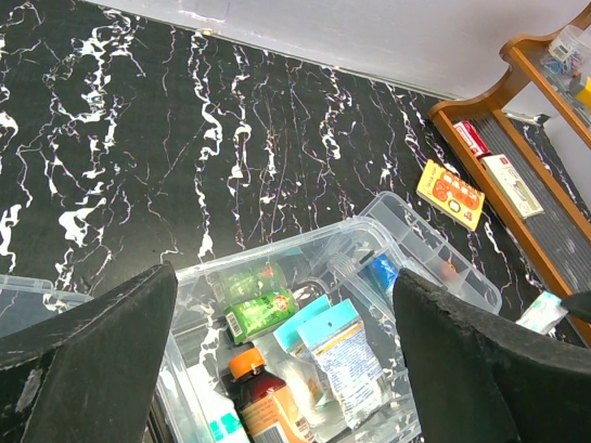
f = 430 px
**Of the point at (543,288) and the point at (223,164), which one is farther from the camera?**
The point at (543,288)

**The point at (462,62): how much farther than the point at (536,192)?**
10.2cm

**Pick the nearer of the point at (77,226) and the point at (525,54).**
The point at (77,226)

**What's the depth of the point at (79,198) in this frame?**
40.8cm

